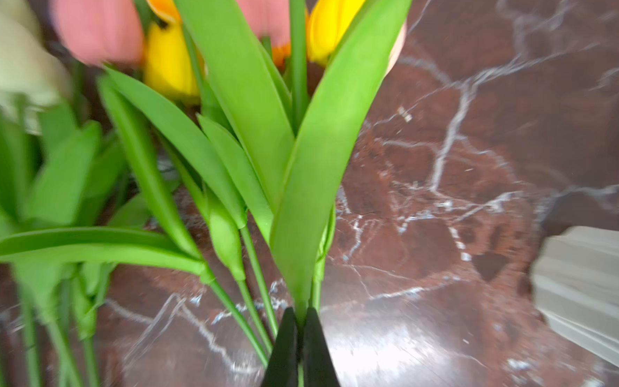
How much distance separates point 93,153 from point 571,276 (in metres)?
0.308

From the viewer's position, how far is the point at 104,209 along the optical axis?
0.526ft

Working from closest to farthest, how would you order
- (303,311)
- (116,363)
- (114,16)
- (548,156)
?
(303,311), (114,16), (116,363), (548,156)

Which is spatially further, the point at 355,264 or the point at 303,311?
the point at 355,264

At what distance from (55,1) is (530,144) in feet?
1.014

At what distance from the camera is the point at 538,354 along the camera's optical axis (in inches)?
7.70

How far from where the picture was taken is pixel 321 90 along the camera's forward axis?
0.217ft

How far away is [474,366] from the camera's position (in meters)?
0.191

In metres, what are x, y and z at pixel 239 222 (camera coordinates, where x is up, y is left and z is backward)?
(-0.017, 0.045, -0.149)

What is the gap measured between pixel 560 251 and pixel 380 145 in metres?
0.152

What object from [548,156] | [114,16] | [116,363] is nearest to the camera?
[114,16]

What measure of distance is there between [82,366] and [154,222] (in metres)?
0.108

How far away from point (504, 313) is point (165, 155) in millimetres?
283

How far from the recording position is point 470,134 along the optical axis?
0.183 meters

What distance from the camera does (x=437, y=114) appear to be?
7.11 inches

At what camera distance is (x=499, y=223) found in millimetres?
188

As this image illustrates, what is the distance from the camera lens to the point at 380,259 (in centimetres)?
18.1

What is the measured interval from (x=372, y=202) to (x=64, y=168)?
0.611ft

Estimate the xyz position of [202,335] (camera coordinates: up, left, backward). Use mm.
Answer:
(-97, 79, -171)

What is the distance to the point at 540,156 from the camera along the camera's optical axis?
0.621 feet

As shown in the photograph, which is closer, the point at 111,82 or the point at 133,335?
the point at 111,82

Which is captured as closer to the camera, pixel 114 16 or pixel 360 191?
pixel 114 16

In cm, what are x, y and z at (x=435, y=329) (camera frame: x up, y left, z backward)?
(-9.8, -9.7, -18.7)
